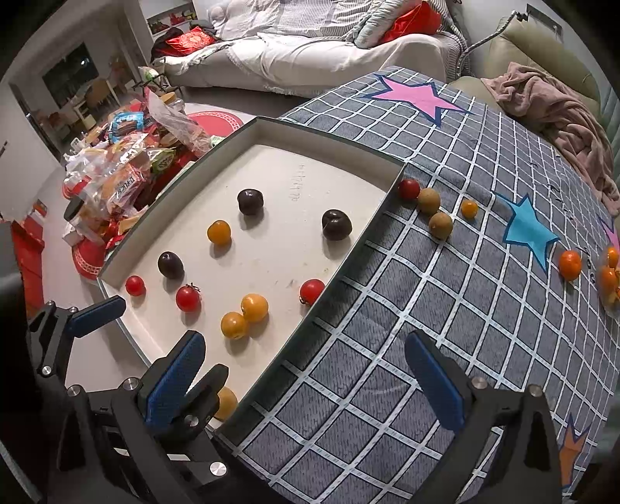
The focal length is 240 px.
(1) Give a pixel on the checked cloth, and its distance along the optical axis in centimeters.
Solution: (445, 310), 18 centimeters
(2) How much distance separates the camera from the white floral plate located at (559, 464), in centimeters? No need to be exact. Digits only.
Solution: White floral plate not found
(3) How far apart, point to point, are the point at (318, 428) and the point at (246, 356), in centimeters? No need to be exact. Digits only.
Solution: 8
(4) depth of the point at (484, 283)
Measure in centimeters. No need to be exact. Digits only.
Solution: 18
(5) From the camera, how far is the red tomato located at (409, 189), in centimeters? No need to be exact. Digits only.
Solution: 22
